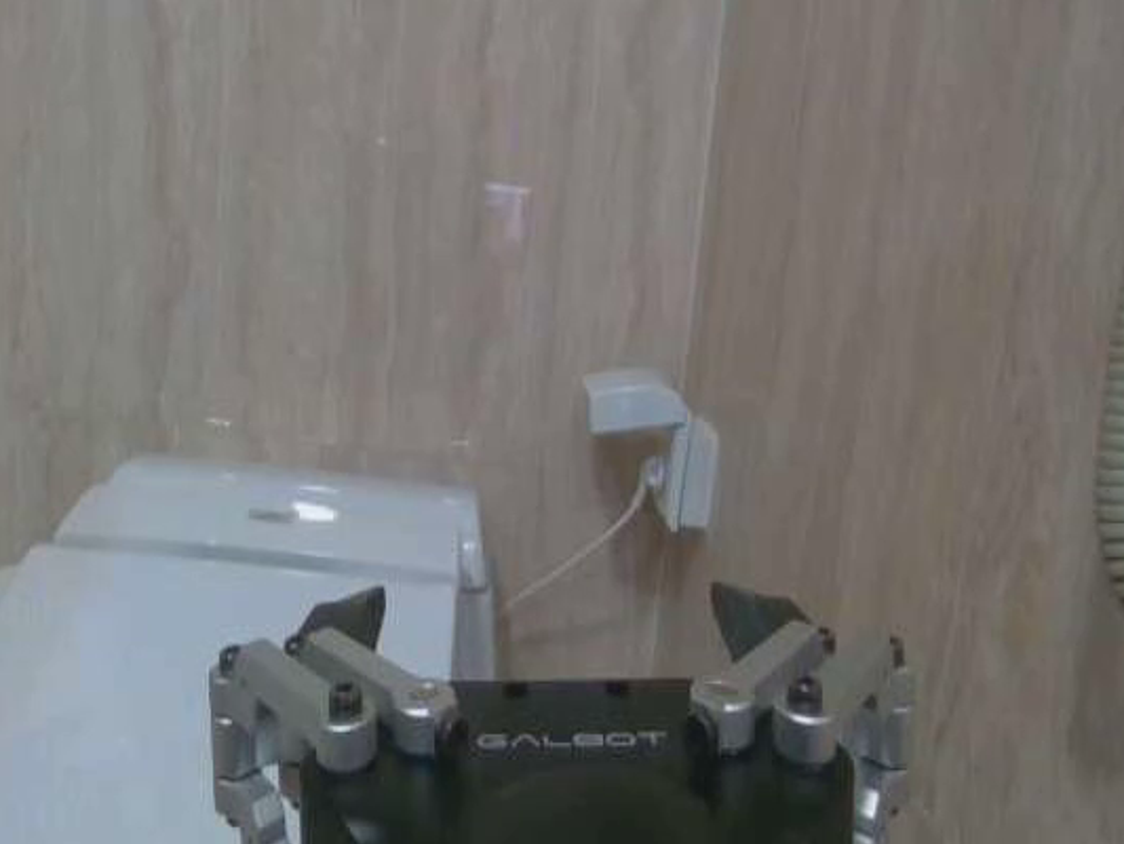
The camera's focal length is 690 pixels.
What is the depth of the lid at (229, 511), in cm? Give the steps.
True size ≈ 39.3 cm
Endpoints: (83, 496), (479, 539)
Size in the image = sqrt((479 - 83)^2 + (539 - 496)^2) = 398 px
Depth = focal length * true size / size in the image = 690 * 39.3 / 398 = 68.1 cm
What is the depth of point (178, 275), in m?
0.89
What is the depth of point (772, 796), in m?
0.13
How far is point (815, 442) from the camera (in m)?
0.60
